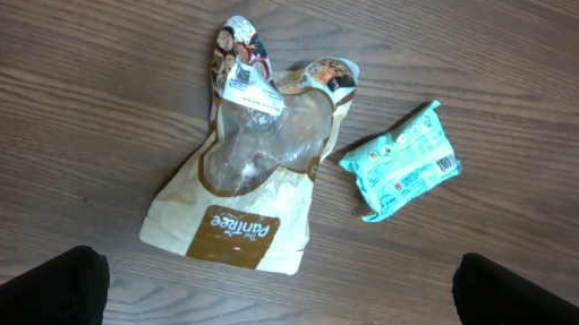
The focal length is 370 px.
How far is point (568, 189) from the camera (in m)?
0.418
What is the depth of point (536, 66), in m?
0.398
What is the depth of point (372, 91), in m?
0.367
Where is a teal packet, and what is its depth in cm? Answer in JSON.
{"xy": [401, 161], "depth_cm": 35.0}
